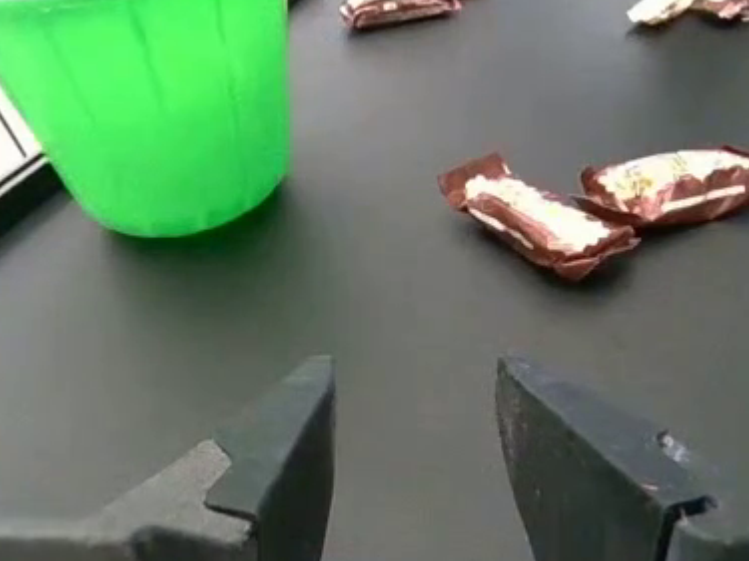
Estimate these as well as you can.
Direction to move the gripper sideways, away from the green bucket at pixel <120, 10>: right.
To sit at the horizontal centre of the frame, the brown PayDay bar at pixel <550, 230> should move left.
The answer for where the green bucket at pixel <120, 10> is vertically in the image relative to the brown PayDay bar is up.
